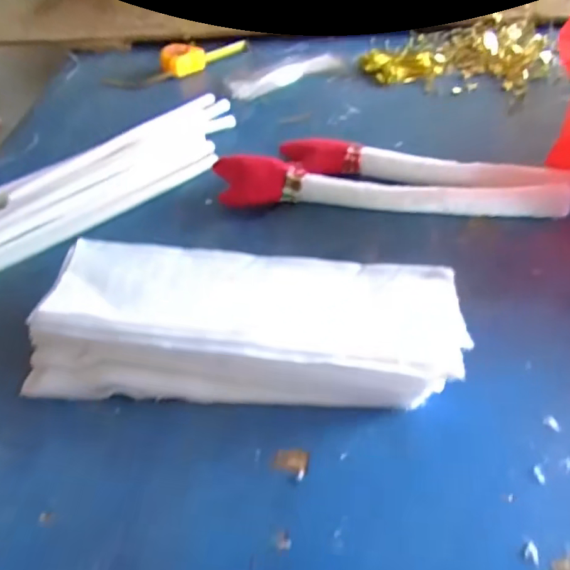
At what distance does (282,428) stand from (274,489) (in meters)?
0.051

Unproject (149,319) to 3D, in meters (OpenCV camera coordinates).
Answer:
(-0.109, 0.028, 0.397)

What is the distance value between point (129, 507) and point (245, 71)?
0.687 metres

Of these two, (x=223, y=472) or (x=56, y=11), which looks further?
(x=56, y=11)

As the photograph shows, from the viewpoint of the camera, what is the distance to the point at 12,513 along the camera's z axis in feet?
1.220

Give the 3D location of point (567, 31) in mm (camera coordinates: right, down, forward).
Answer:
(249, -224, 435)

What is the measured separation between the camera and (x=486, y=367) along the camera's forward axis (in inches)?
16.57

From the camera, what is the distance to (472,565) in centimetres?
32.5

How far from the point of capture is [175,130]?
687mm

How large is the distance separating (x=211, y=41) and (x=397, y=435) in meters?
0.756

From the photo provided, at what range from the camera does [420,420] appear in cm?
39.5

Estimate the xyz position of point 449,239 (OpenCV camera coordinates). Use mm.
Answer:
(177, -49, 531)

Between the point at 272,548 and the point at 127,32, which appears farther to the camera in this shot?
the point at 127,32

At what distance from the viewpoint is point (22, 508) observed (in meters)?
0.373

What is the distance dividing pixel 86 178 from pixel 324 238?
1.039 ft

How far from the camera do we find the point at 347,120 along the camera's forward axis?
71.3 cm

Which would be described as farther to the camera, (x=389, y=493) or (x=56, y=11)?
(x=56, y=11)

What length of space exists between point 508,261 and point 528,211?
0.076m

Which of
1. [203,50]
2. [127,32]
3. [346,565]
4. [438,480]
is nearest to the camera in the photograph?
[346,565]

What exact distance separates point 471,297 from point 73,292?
0.364 m

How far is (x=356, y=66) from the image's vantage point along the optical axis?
0.789m

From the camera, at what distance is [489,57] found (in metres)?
0.778

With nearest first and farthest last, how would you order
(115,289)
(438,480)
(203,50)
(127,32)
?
(438,480)
(115,289)
(203,50)
(127,32)
